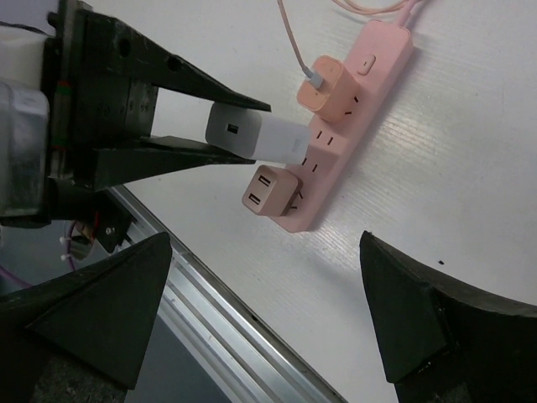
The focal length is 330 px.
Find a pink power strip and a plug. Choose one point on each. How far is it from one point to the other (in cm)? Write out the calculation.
Pink power strip: pixel (383, 48), depth: about 27.6 cm
Plug: pixel (273, 189), depth: about 27.3 cm
Offset in the image plane: about 15.0 cm
Depth offset = 27.6 - 27.3 = 0.3 cm
Straight-line distance = sqrt(offset in the image plane^2 + depth offset^2) = sqrt(15.0^2 + 0.3^2) = 15.0 cm
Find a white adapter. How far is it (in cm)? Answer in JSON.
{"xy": [254, 134], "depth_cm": 21.2}
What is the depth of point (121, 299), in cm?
10.3
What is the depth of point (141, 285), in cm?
11.8
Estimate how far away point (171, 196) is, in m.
0.44
